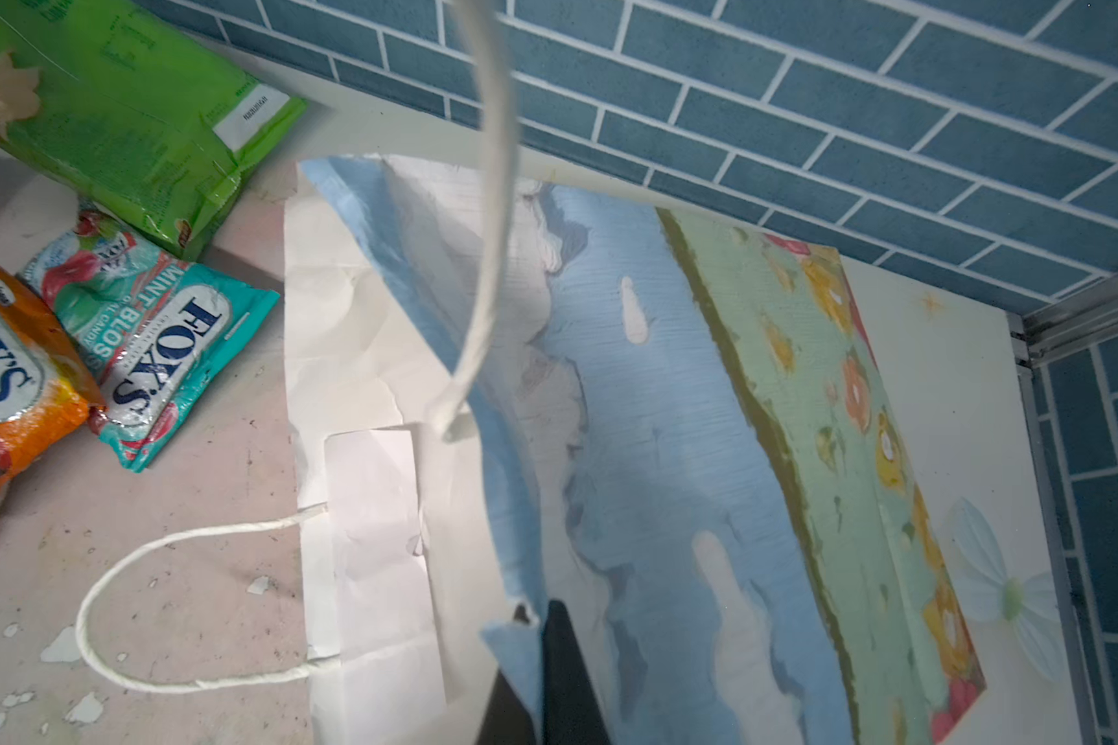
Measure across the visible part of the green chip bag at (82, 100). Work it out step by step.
Physical span ≈ 12.8 cm
Edges: (40, 169), (139, 8)
Apparent span = √((139 - 40)² + (169 - 8)²) = 189 px
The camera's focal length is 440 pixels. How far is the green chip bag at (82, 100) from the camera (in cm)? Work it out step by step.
Depth = focal length · physical span / apparent span = 440 · 12.8 / 189 = 29.8 cm
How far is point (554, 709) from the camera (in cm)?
6.3
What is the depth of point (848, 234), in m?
0.43
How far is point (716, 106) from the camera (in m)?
0.37
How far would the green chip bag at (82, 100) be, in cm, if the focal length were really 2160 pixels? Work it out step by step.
Depth = focal length · physical span / apparent span = 2160 · 12.8 / 189 = 146.3 cm
